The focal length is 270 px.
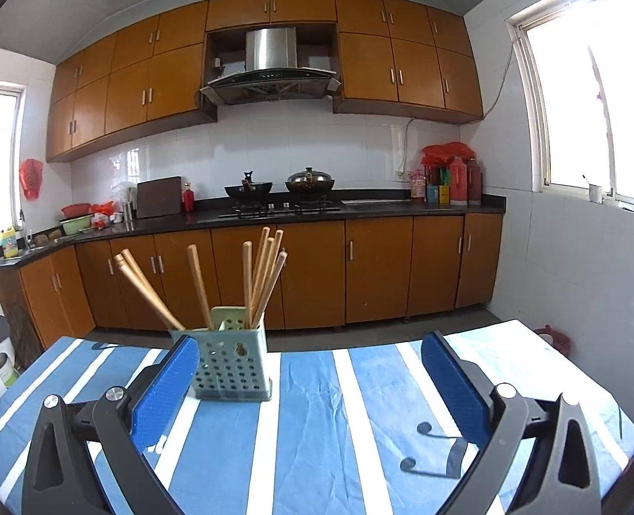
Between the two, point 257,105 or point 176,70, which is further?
point 257,105

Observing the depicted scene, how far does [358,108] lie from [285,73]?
2.002 ft

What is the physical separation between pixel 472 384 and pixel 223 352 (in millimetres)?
336

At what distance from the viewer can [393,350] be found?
495mm

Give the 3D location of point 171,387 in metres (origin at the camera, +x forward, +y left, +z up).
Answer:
(0.081, 0.054, -0.049)

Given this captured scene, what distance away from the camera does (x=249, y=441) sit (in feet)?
0.96

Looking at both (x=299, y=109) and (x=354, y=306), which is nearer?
(x=354, y=306)

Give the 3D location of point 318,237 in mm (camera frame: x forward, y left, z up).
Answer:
(1470, -6, 108)

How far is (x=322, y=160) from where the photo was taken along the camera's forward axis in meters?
1.89

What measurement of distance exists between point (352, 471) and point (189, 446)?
21.7 centimetres

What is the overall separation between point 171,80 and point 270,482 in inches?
78.65

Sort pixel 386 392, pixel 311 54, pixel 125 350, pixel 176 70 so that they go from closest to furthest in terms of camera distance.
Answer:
pixel 386 392 → pixel 125 350 → pixel 176 70 → pixel 311 54

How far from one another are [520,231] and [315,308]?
1436 millimetres

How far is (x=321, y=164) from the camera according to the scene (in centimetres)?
189.9

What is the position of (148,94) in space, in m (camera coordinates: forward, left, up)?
(1.291, 1.133, 1.109)

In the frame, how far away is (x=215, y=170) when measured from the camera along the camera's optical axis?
1839 millimetres

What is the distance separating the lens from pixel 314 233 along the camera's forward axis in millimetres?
1462

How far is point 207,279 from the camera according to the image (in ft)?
4.84

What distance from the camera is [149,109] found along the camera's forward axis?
4.353ft

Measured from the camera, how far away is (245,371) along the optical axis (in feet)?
1.15

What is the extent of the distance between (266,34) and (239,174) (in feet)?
3.52

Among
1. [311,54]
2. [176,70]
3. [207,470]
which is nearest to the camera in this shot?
[207,470]

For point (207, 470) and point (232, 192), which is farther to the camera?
point (232, 192)
